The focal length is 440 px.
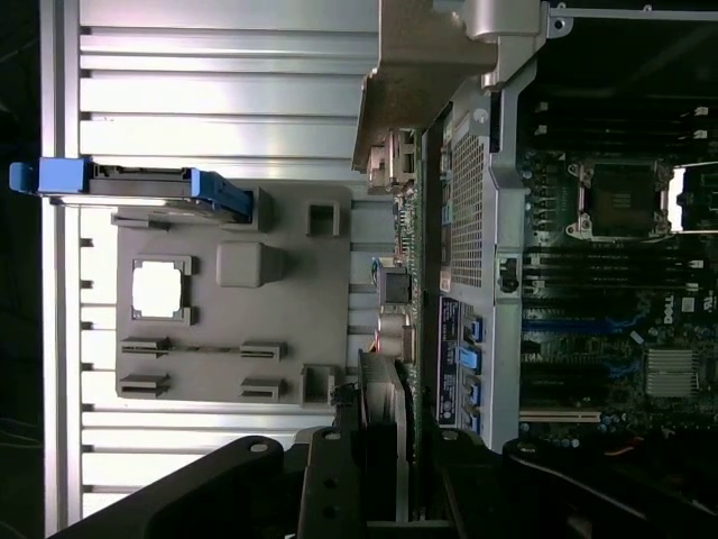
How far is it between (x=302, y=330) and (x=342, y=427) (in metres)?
0.31

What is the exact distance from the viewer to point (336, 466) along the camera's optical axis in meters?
0.09

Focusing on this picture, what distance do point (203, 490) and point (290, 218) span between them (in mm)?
344

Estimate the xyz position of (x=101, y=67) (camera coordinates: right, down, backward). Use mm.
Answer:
(-244, -197, -416)

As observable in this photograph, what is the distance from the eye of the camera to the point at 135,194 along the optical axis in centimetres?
26.4

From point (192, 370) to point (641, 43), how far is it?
0.44 meters

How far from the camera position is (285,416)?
42.6cm

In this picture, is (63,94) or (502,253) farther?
(63,94)

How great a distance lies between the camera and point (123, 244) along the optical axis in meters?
0.41

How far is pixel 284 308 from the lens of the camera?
0.42 m

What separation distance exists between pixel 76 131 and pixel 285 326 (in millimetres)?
272

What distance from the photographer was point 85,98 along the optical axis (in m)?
0.42

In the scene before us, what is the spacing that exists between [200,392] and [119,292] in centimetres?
12.0

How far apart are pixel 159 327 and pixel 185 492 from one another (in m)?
0.36

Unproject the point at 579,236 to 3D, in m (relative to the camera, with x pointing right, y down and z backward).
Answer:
(0.202, -0.035, -0.401)

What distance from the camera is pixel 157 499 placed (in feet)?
0.26

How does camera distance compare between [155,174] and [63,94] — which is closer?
[155,174]

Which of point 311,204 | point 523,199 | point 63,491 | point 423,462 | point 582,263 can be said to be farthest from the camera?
point 63,491

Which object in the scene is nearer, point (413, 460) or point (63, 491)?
point (413, 460)

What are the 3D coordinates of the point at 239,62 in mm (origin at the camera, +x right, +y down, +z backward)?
(-112, -200, -414)

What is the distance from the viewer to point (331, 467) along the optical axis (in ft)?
0.30

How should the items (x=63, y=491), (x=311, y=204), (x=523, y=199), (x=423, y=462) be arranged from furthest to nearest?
(x=63, y=491), (x=311, y=204), (x=523, y=199), (x=423, y=462)

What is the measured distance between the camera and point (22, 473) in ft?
4.31
